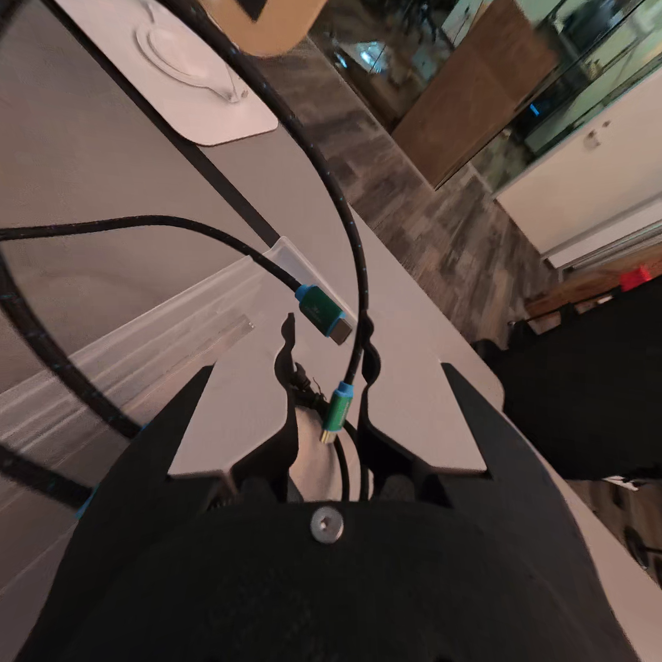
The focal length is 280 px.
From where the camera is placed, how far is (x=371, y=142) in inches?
83.11

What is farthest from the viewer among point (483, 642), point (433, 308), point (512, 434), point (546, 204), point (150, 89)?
point (546, 204)

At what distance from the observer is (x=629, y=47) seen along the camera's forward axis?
367.9 centimetres

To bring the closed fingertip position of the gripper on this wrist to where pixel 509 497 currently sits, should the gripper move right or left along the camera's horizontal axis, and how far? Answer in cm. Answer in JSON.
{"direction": "right", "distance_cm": 3.8}

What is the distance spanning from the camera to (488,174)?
3.468 meters

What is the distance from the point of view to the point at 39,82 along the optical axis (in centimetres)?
24.5

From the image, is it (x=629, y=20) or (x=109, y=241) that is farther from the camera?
(x=629, y=20)

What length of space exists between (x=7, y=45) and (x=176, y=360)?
316 mm

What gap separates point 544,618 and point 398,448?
3.3 centimetres

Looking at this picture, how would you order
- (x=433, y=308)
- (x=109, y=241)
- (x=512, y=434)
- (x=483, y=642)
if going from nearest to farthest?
(x=483, y=642)
(x=512, y=434)
(x=109, y=241)
(x=433, y=308)

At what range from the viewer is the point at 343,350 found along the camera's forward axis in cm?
32.2

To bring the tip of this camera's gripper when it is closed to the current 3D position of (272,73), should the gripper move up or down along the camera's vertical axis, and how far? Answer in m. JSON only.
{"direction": "up", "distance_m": 1.595}

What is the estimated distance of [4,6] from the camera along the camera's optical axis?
0.457ft

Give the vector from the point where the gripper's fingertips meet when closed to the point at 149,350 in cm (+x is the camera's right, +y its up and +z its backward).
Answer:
(-10.3, -1.9, -1.4)

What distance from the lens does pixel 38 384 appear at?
10.6 cm

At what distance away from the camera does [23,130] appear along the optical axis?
225 millimetres

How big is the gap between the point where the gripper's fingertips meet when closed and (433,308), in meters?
0.353

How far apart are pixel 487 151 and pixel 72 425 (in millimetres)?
4958

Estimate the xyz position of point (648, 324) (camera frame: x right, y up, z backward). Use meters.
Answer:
(0.547, 0.010, -0.479)

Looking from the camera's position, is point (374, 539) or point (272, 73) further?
point (272, 73)

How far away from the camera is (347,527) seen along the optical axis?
0.163 ft

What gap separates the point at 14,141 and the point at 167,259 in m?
0.136

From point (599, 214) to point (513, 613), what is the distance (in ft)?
13.766

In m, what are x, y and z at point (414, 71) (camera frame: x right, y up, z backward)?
(0.789, 2.440, -2.609)

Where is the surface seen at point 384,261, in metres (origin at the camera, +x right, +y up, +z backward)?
(0.082, 0.107, -0.427)

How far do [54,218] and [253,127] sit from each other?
26.3 centimetres

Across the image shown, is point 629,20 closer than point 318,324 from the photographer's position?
No
